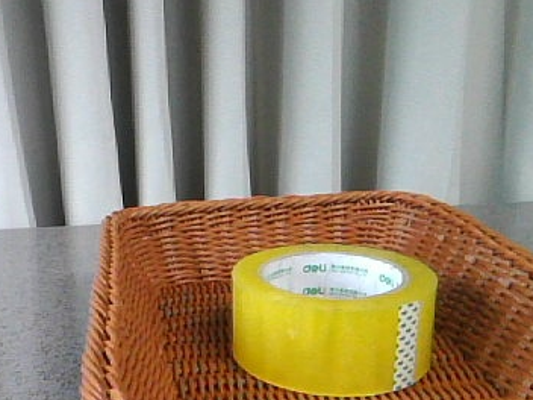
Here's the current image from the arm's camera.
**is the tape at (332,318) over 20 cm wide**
no

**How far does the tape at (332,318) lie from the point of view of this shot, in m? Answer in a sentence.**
The distance between the lens and the tape at (332,318) is 0.372 m.

